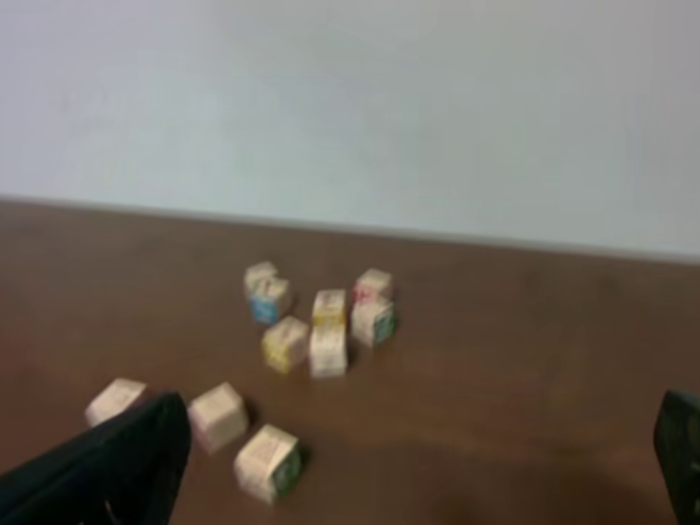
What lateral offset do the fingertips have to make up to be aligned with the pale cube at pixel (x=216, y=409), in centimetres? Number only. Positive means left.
15
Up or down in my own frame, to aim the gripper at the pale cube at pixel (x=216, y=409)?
down
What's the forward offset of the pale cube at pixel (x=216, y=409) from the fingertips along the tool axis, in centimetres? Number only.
21
